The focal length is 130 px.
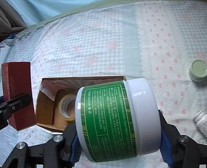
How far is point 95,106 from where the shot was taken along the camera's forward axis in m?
0.089

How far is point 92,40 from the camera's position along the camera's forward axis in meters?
0.566

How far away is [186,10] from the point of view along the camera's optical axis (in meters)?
0.454

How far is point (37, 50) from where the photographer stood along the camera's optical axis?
0.692 meters

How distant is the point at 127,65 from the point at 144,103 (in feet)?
1.291

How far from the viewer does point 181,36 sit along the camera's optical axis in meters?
0.427

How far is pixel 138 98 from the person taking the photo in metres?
0.088

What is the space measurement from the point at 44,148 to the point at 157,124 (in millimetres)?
75

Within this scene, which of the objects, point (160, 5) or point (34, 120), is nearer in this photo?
point (34, 120)

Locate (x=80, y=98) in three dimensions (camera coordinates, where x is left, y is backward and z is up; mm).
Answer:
(17, -96, -10)

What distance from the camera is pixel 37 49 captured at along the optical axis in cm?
70.0

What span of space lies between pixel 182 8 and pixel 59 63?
0.627m

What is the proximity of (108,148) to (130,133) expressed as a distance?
1.9 cm

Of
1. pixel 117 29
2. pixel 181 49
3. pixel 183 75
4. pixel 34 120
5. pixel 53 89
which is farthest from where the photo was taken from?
pixel 117 29

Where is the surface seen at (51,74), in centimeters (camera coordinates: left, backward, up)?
(23.9, -57.9, 4.1)

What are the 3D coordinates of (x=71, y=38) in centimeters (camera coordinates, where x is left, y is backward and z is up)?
(16.0, -62.1, 22.4)

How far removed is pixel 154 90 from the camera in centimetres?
40.5

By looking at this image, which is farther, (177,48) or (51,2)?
(51,2)

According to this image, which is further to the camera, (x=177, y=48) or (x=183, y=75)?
(x=177, y=48)

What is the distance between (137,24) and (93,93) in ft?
1.699

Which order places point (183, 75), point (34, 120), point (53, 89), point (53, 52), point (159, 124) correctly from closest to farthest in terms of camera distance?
1. point (159, 124)
2. point (34, 120)
3. point (183, 75)
4. point (53, 89)
5. point (53, 52)

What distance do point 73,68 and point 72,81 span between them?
131mm

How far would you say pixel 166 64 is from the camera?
41.7 centimetres
